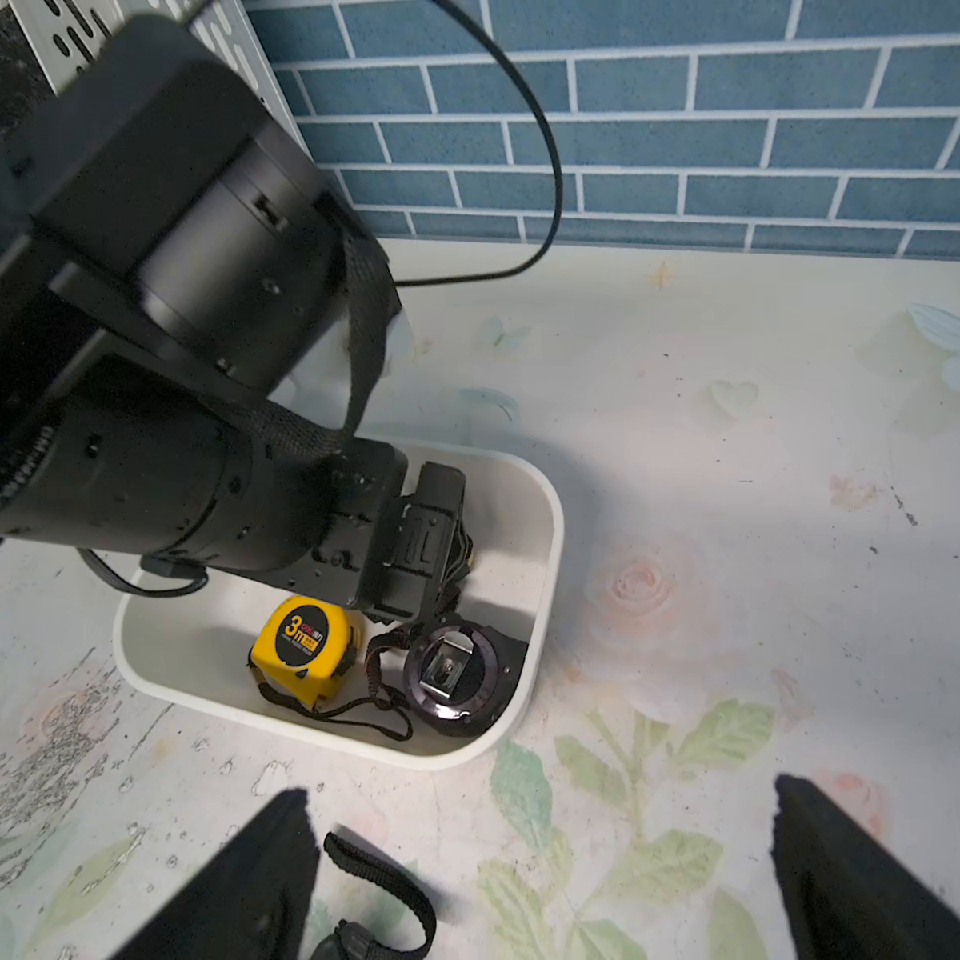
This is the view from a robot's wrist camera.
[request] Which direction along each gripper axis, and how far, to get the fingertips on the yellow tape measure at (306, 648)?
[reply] Left by 13.5 cm, down by 13.0 cm and forward by 18.6 cm.
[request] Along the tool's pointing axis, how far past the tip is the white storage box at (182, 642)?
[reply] About 19.8 cm.
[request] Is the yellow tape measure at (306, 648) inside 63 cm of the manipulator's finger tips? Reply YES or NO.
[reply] YES.
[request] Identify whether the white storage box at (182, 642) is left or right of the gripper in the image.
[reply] Left.
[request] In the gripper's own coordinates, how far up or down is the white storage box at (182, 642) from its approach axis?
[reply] Down by 13.6 cm.
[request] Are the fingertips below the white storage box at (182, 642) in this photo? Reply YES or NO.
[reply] YES.
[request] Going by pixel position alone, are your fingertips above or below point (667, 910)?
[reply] Above.
